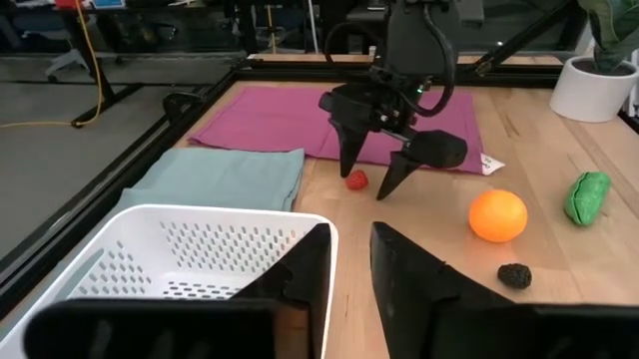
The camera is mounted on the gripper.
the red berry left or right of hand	right
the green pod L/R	right
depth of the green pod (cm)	35.7
